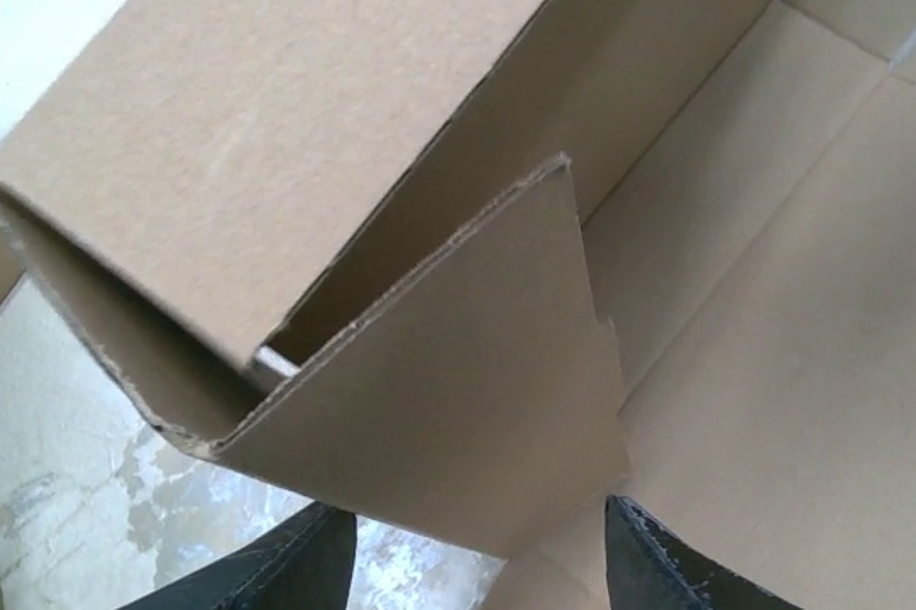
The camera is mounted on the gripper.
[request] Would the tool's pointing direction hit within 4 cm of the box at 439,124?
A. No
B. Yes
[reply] A.
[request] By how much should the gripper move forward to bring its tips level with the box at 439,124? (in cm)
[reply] 1.0 cm.
